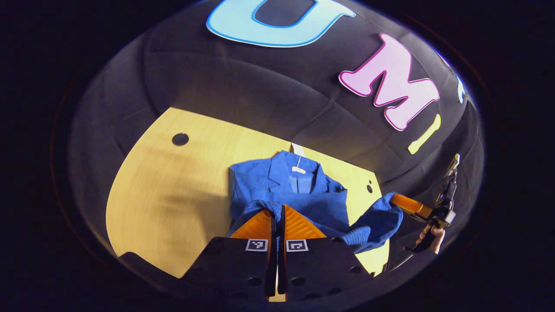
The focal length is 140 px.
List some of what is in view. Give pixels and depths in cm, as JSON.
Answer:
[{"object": "blue garment", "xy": [303, 196], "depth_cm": 39.5}, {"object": "wooden bench", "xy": [174, 195], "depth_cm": 25.2}, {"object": "white tag", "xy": [298, 149], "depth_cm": 56.3}]

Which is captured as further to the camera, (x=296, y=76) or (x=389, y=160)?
(x=389, y=160)

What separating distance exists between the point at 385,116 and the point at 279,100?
1.236 feet

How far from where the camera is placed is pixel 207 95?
0.345m

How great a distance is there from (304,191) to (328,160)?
0.796 feet

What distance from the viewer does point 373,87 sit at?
0.921 feet

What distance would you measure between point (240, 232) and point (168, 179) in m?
0.305

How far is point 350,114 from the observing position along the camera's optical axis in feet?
1.303

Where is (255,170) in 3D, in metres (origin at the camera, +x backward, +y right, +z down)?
(-0.404, -0.064, 0.036)

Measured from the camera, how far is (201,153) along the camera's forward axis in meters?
0.366

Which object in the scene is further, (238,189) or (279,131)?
(279,131)

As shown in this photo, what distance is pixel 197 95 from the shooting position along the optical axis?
1.120 feet

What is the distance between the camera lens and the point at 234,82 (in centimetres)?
31.7

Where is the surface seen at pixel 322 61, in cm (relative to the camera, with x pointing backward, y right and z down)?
(-25.5, 11.4, -28.0)

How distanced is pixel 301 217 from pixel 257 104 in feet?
1.276

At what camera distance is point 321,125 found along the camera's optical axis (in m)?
0.469

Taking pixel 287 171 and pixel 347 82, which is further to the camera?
pixel 287 171

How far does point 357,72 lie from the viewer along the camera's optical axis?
0.836 ft
